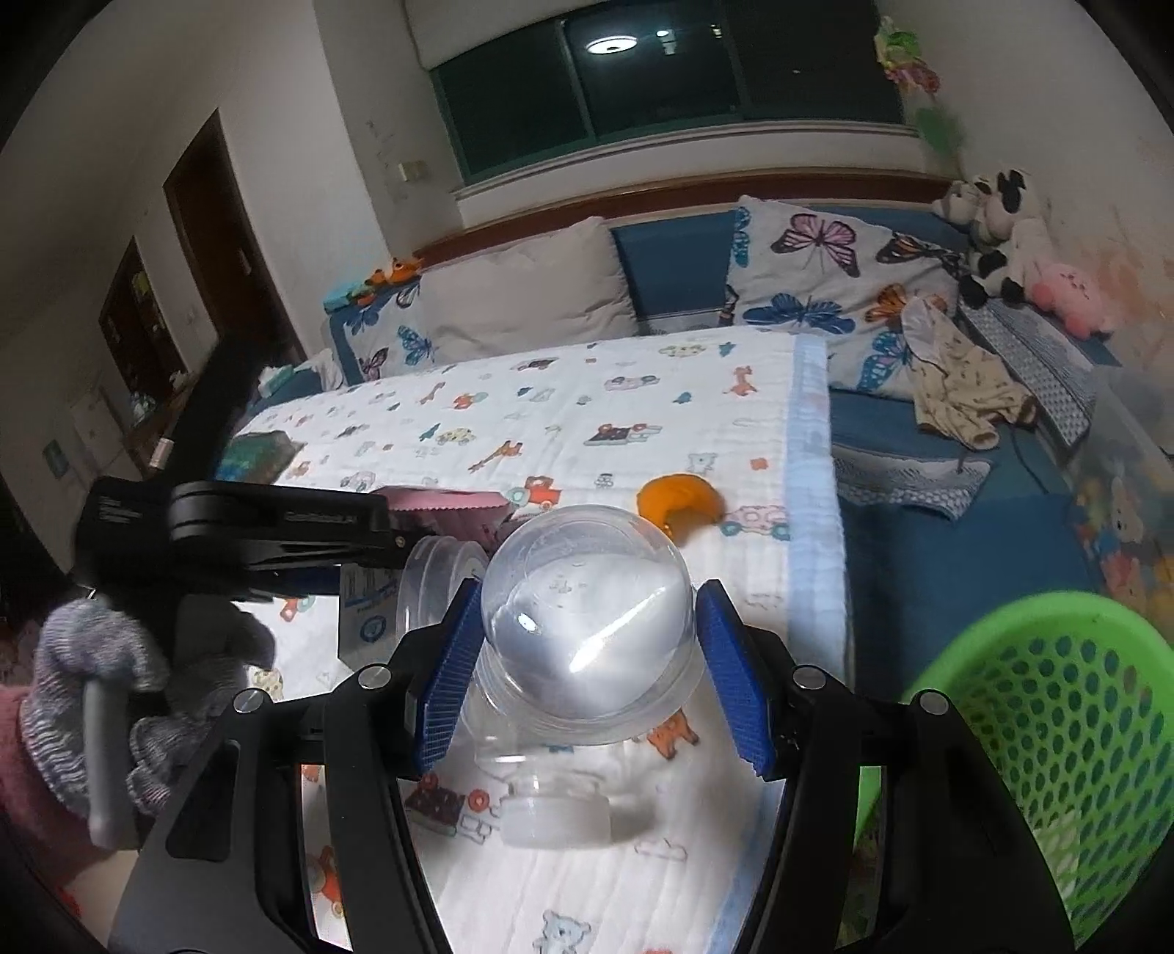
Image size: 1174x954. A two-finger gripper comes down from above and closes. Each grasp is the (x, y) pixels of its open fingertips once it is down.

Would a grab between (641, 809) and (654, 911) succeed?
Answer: No

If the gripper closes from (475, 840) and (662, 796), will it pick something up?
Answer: Yes

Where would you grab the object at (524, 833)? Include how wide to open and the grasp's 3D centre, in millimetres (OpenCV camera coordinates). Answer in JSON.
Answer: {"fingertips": [[563, 779], [568, 878]], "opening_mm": 45, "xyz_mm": [-10, 137, 135]}

